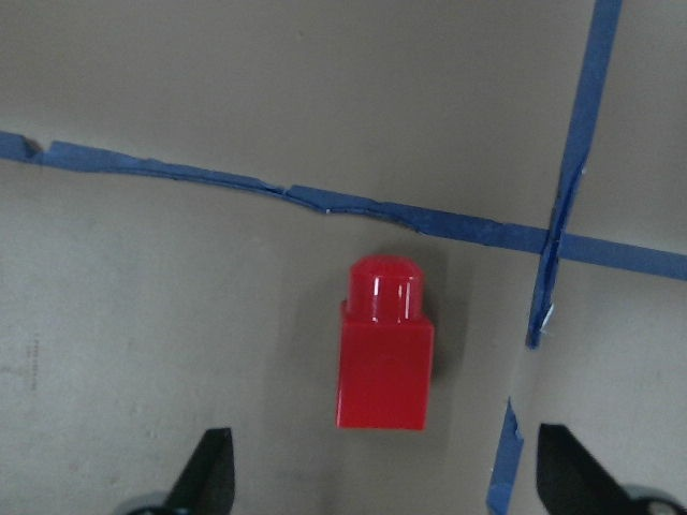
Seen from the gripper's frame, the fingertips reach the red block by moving 0 cm to the right, 3 cm up and 1 cm forward.
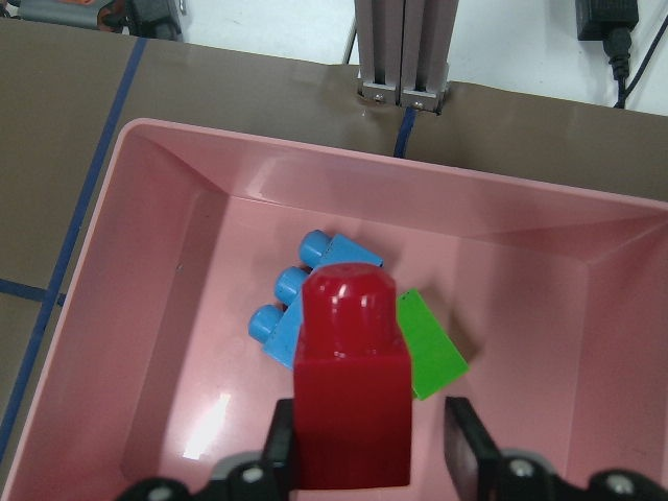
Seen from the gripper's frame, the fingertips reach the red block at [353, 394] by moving 1 cm to the left, 2 cm up and 3 cm back.
